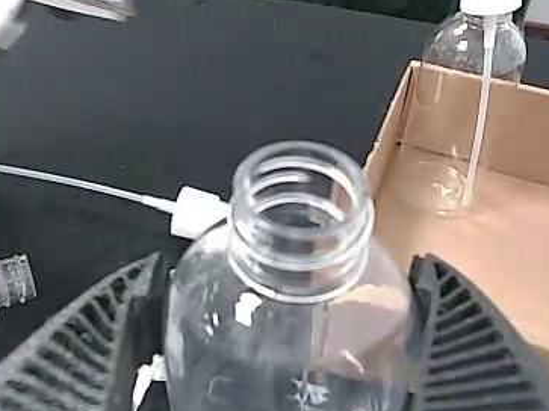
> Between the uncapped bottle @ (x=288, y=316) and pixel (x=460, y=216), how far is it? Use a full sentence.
Going straight from pixel (x=460, y=216) to the uncapped bottle @ (x=288, y=316) covers 25.6 cm.
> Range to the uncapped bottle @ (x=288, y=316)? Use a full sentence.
The estimated depth of the uncapped bottle @ (x=288, y=316) from the camera is 10.3 cm.
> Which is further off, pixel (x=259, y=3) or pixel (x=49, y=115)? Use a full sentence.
Of the two, pixel (x=259, y=3) and pixel (x=49, y=115), the farther is pixel (x=259, y=3).
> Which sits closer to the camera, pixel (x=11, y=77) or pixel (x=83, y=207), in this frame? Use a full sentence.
Out of pixel (x=11, y=77) and pixel (x=83, y=207), closest to the camera is pixel (x=83, y=207).
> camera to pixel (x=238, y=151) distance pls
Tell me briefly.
The image puts pixel (x=238, y=151) at a depth of 37.0 cm.
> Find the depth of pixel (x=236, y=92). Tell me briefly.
Pixel (x=236, y=92) appears at a camera distance of 40.7 cm.
